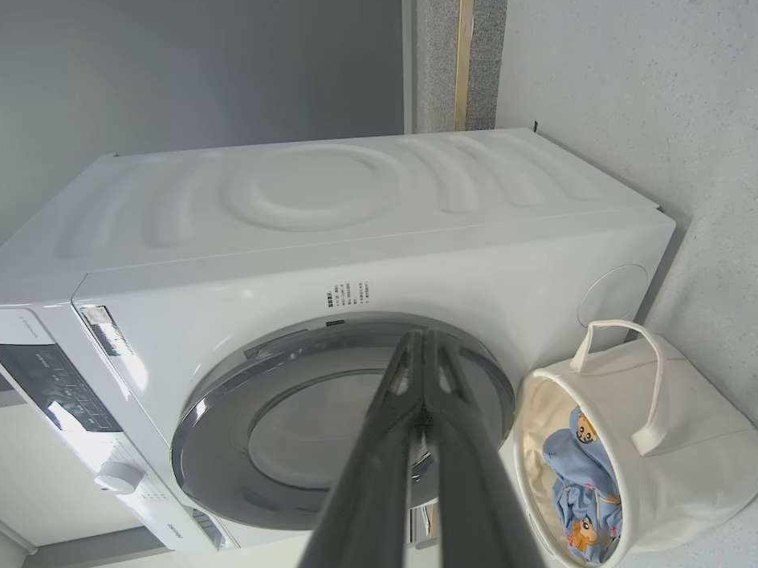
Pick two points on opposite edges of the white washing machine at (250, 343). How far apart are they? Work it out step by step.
Real size ≈ 89.0 cm
Edge pixels: (96, 479), (492, 132)
Size in pixels = √((492 − 96)² + (479 − 132)²) = 527 px
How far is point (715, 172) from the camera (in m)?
0.503
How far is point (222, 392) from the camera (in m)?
0.452
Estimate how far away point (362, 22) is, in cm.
103.5
